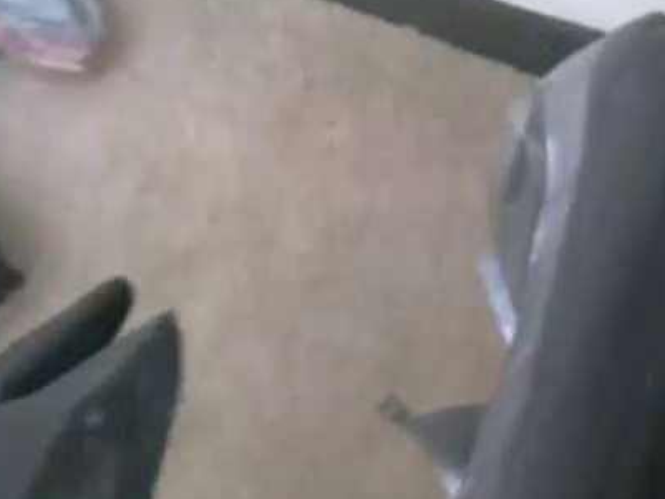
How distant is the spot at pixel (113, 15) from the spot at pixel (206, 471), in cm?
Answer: A straight line from the spot at pixel (206, 471) to the spot at pixel (113, 15) would be 50.7 cm long.
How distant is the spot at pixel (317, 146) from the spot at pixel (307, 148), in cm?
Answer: A straight line from the spot at pixel (307, 148) to the spot at pixel (317, 146) would be 1.1 cm long.
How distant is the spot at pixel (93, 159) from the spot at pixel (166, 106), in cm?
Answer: A straight line from the spot at pixel (166, 106) to the spot at pixel (93, 159) would be 9.0 cm long.
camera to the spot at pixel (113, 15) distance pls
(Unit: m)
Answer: Looking through the camera, the spot at pixel (113, 15) is about 1.015 m away.
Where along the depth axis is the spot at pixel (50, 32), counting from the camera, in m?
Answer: From the lens, the spot at pixel (50, 32) is about 0.972 m away.
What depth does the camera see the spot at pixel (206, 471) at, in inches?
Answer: Seen from the camera, the spot at pixel (206, 471) lies at a depth of 26.7 in.
